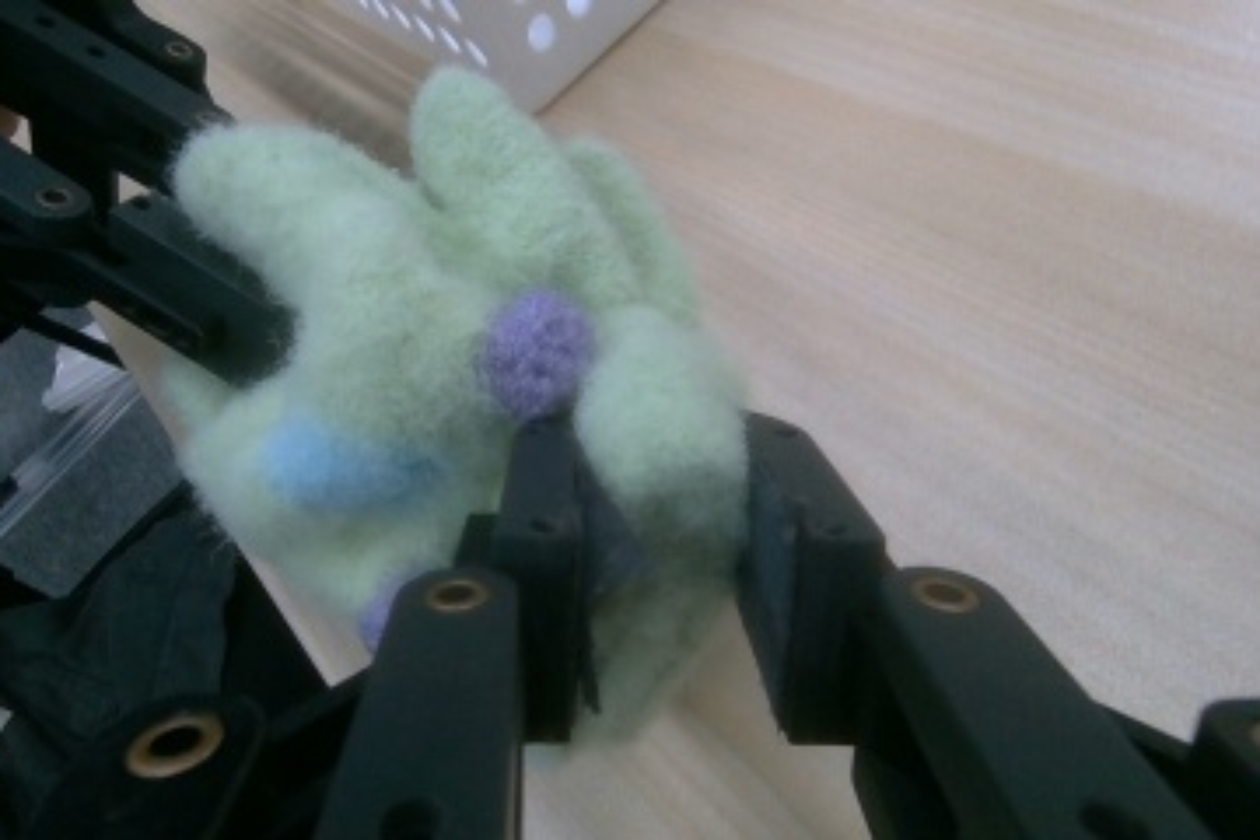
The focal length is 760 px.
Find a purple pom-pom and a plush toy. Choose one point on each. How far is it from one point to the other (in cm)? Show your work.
Purple pom-pom: at (540, 337), depth ≈ 8.6 cm
Plush toy: at (484, 281), depth ≈ 9.2 cm
Gap across the image ≈ 1.0 cm
Depth gap = 9.2 - 8.6 = 0.6 cm
Total distance = √(gap across the image² + depth gap²) = √(1.0² + 0.6²) = 1.2 cm
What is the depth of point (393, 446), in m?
0.09
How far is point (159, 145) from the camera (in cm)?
15.4
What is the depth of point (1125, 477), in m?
0.13
